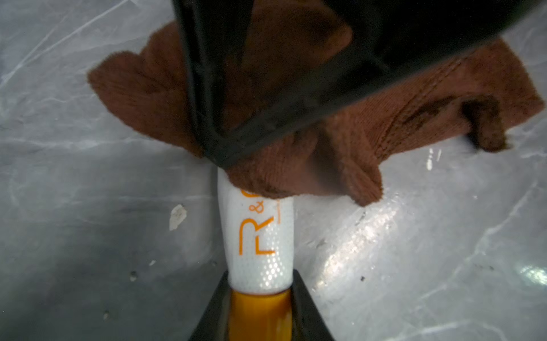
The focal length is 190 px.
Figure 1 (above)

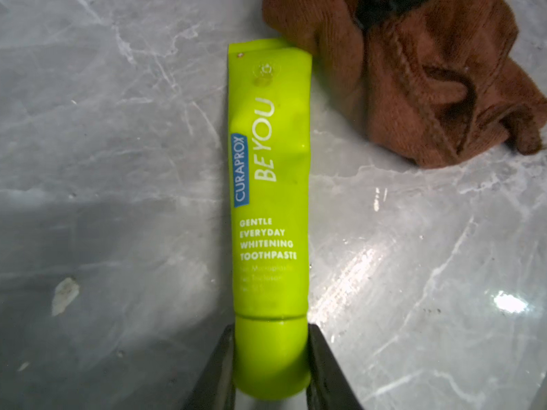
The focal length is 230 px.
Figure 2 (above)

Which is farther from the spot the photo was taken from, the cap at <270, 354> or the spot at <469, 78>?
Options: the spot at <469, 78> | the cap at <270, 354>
the spot at <469, 78>
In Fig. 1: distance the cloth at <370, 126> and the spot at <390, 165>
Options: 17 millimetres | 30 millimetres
30 millimetres
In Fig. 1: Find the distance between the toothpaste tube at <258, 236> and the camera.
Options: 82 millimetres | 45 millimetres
82 millimetres
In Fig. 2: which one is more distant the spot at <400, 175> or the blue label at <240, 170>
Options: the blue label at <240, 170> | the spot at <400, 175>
the spot at <400, 175>
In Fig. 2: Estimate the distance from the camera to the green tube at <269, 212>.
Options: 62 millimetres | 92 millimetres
92 millimetres
